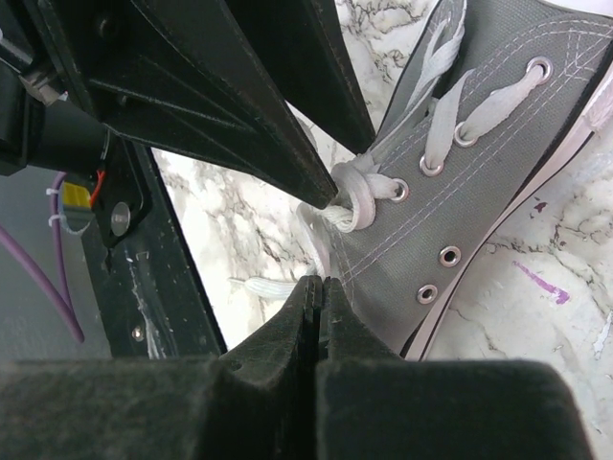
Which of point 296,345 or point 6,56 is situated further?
point 6,56

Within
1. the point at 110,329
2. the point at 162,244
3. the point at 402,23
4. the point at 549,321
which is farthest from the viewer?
the point at 110,329

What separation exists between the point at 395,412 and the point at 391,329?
0.135m

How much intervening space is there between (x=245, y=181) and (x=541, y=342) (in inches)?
8.06

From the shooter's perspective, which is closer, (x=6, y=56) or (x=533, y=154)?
(x=6, y=56)

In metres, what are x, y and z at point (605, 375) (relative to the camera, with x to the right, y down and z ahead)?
(0.118, 0.057, 0.153)

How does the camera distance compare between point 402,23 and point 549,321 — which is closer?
point 549,321

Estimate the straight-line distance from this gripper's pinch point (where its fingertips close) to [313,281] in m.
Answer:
0.012

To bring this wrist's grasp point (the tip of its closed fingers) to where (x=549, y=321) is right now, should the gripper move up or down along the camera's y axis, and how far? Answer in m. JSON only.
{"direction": "down", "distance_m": 0.019}

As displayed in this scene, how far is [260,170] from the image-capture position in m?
0.142

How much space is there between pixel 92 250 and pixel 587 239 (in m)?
0.405

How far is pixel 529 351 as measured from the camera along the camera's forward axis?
172mm

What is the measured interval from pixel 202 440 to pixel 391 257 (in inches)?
5.10

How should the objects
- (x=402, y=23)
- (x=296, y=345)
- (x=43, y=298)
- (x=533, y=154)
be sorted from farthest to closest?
(x=43, y=298)
(x=402, y=23)
(x=533, y=154)
(x=296, y=345)

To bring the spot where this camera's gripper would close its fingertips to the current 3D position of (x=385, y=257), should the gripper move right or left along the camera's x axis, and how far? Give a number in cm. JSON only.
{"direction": "right", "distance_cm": 2.4}

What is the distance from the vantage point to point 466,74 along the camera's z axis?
146 mm

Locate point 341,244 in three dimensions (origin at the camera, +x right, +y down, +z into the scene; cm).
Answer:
(1.4, 0.6, 15.8)

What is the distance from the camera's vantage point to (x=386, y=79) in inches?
9.01

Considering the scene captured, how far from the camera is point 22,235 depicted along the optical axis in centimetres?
52.3

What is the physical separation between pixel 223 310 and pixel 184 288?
0.048 meters

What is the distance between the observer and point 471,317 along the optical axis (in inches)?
7.41

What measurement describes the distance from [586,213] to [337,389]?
174 mm

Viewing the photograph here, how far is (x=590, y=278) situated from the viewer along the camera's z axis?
16.0cm

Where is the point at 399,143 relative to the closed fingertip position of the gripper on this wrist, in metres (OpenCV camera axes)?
(0.028, -0.052, 0.003)

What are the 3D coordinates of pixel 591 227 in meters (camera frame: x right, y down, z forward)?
(0.117, -0.001, 0.161)

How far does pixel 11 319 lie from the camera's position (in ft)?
1.722

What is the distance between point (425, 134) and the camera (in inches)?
5.84
